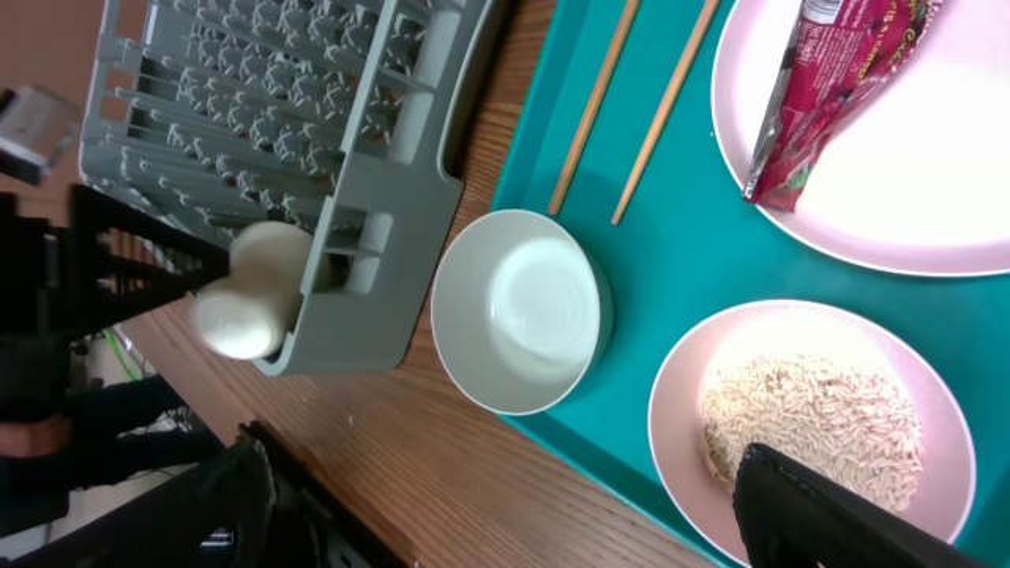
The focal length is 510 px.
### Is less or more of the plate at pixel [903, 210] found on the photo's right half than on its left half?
more

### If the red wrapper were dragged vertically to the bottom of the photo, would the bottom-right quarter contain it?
yes

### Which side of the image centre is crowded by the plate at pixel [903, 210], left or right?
right

